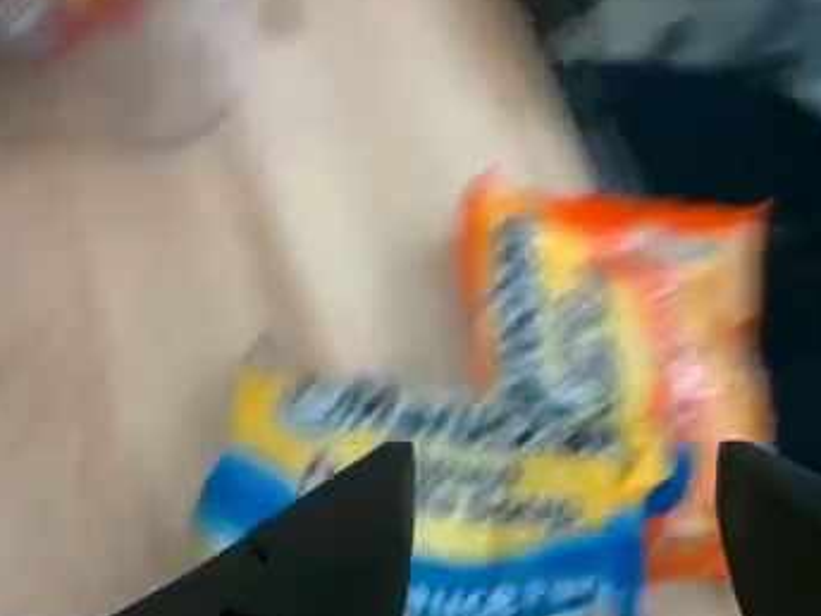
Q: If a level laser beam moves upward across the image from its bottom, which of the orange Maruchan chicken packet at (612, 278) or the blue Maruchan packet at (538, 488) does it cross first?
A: The blue Maruchan packet
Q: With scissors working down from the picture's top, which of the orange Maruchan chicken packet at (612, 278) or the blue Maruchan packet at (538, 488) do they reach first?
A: The orange Maruchan chicken packet
